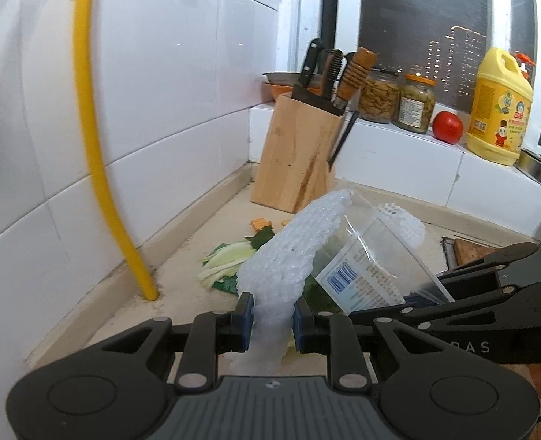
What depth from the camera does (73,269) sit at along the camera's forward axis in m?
0.24

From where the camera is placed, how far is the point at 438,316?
112 millimetres

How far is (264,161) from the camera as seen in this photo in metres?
0.47

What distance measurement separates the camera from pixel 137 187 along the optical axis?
0.31 metres

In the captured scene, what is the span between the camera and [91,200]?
0.25 m

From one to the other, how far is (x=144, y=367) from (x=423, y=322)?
12.8 centimetres

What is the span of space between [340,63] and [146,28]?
10.94 inches

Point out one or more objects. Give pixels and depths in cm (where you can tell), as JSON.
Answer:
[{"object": "yellow pipe", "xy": [99, 158], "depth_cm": 23.2}, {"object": "wooden board", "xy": [467, 247], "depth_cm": 39.0}, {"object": "white foam fruit net", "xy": [291, 252]}, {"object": "tomato", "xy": [447, 126], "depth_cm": 42.2}, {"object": "wooden knife block", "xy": [300, 158], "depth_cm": 43.9}, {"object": "yellow detergent bottle", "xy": [501, 106]}]

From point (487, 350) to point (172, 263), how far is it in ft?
1.24

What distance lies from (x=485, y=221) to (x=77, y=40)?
70.4cm

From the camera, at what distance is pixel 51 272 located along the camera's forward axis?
208 mm

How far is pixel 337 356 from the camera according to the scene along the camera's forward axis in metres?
0.07

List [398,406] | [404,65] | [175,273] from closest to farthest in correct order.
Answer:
[398,406], [175,273], [404,65]

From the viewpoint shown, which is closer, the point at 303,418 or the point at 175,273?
the point at 303,418

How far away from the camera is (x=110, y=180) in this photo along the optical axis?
0.27 metres

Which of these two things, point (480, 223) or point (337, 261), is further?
point (480, 223)

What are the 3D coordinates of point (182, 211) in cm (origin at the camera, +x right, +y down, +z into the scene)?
(-13.9, -1.4, 41.9)

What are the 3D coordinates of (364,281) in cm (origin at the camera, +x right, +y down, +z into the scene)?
(5.7, 3.7, 15.6)
